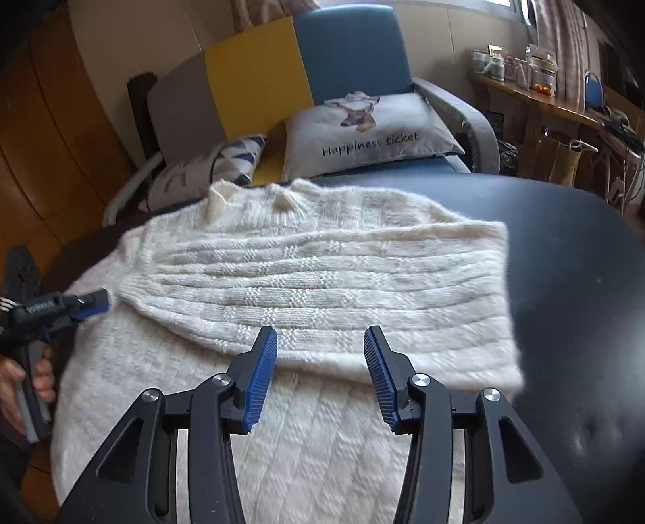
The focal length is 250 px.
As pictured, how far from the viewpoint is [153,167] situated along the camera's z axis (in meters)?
0.877

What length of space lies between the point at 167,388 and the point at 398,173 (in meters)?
0.335

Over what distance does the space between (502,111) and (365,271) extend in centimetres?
130.5

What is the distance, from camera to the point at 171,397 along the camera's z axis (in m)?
0.069

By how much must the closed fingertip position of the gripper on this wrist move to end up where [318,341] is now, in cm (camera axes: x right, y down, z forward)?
(-0.1, 0.8, 2.3)

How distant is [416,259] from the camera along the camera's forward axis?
0.571 feet

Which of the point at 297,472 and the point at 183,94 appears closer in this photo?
the point at 297,472

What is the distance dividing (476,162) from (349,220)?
430mm

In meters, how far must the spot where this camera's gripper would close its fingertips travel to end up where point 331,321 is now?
0.031

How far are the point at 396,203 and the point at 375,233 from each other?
4.8cm

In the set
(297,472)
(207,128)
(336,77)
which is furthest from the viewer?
(207,128)

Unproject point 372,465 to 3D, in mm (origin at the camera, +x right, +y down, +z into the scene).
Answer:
(30, 107, 102)

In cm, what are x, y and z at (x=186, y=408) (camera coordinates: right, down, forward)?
(-4.4, 4.7, 6.5)

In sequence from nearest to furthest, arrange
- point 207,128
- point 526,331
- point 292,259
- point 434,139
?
point 526,331
point 292,259
point 434,139
point 207,128

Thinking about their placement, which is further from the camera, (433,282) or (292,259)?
(292,259)

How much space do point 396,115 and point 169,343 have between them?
744 millimetres

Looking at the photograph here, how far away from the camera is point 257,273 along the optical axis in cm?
20.3

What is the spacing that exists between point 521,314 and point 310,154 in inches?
25.61

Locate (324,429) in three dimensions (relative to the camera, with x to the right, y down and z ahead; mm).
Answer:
(4, 92, 122)

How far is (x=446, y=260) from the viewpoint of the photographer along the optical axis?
165mm

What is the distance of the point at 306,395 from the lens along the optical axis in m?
0.138

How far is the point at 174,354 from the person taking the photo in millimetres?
177

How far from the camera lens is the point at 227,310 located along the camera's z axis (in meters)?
0.186

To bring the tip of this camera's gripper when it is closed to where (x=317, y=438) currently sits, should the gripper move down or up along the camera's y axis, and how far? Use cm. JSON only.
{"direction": "down", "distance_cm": 6.0}

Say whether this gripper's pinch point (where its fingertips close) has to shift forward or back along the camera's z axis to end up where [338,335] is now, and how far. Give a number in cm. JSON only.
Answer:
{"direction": "forward", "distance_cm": 2.3}

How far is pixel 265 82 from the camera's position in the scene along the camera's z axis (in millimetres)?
704

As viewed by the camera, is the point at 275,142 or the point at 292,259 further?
the point at 275,142
